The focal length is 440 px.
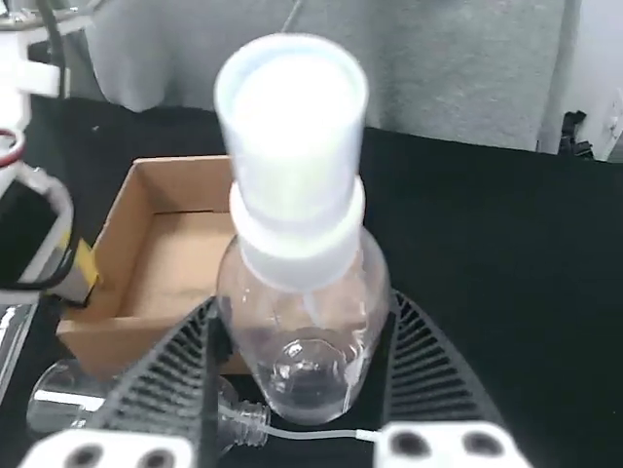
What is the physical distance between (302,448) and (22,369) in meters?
0.175

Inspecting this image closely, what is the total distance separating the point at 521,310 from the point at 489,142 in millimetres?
241

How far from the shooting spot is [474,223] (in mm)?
347

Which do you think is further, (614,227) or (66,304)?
(614,227)

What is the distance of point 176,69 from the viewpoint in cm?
46.8

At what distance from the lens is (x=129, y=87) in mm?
465

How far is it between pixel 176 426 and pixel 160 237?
0.287 metres

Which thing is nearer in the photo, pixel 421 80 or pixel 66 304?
pixel 66 304

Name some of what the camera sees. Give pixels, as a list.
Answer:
- clear plastic bottle (303, 352)

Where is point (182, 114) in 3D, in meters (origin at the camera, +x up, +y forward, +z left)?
(0.130, 0.501, 0.139)

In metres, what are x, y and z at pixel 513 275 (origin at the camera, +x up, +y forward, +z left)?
(-0.032, 0.307, -0.144)

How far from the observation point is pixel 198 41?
0.432m

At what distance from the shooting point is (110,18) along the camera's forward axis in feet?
1.337

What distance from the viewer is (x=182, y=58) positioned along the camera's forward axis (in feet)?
1.488

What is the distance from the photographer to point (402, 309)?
4.61 inches

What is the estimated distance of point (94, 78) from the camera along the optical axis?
19.69 inches

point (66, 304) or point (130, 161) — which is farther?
point (130, 161)

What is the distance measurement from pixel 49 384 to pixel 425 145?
14.14 inches
